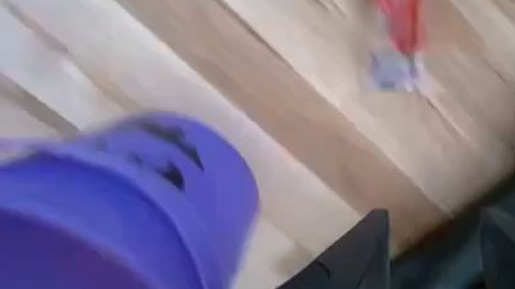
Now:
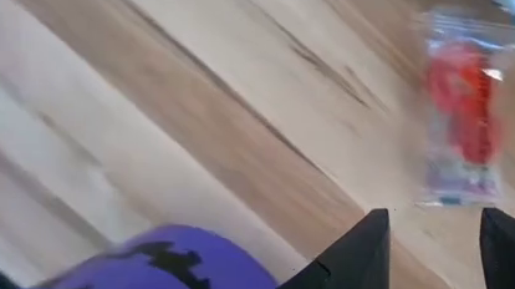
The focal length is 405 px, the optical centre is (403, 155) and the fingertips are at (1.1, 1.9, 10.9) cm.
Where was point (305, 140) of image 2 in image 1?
[273, 35]
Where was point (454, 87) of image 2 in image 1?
out of view
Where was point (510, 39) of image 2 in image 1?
out of view
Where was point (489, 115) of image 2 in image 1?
[418, 19]
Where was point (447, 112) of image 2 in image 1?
[388, 16]
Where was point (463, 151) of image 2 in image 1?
[399, 46]
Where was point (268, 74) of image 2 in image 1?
out of view
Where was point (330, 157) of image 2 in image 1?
[293, 49]
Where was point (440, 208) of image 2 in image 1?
[380, 92]
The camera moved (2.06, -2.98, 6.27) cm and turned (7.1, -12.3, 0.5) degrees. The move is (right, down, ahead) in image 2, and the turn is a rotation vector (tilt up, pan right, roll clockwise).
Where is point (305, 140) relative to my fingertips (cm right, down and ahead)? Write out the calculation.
Same point in image 1: (273, 35)
Lens distortion: small
Without the rotation = (273, 35) rotated by (-7.1, 12.3, -0.5) degrees = (366, 93)
Parallax in x = 366 - 305 = 61 px
Pixels from centre = 366 - 403 = -37 px
Depth = (focal length × move right - pixels from centre × move ahead) / parallax = (405 × 2.06 - (-37) × 6.27) / 61 = (834.3 - (-231.99)) / 61 = 1066.29 / 61 = 17.5 cm
Right of the camera = (x - centre x) × depth / focal length = (305 - 403) × 17.5 / 405 = -4.2 cm
Down from the camera = (y - centre y) × depth / focal length = (140 - 155) × 17.5 / 405 = -0.6 cm
From the fingertips = (right, down, depth) - fingertips = (-4.2, -0.6, 17.5) - (1.1, 1.9, 10.9) = (-5.3, -2.5, 6.6) cm
If I closed now, would that point be between the fingertips? no
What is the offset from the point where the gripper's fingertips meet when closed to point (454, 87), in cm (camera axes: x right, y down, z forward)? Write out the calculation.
Same point in image 1: out of view, so can't triangulate
Estimated depth ≈ 13.9 cm
Right of the camera = (x - centre x) × depth / focal length = (454 - 403) × 13.9 / 405 = 1.8 cm
Down from the camera = (y - centre y) × depth / focal length = (87 - 155) × 13.9 / 405 = -2.3 cm
From the fingertips = (right, down, depth) - fingertips = (1.8, -2.3, 13.9) - (1.1, 1.9, 10.9) = (0.7, -4.2, 3.0) cm
If I closed now, would that point be between the fingertips? no
